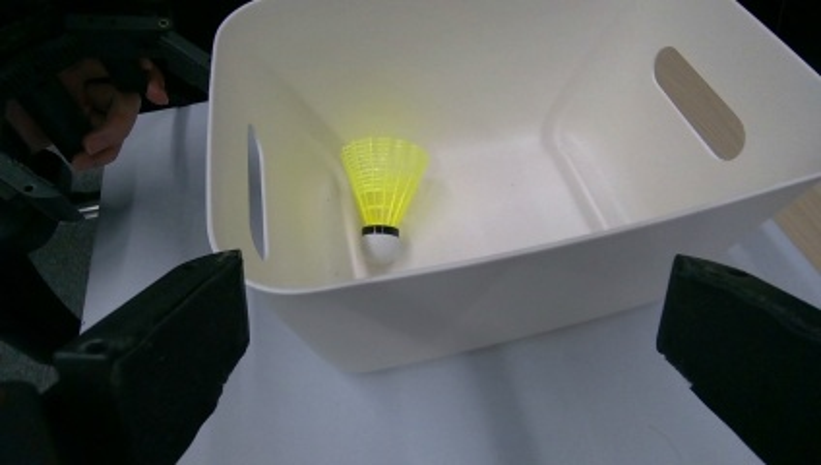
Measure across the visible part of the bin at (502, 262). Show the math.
Physical span: about 23.0 cm
Edge pixels: (208, 186), (810, 186)
Span in the image = 810 - 208 = 602 px
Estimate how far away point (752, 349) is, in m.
0.07
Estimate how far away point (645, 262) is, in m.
0.18
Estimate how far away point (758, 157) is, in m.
0.21
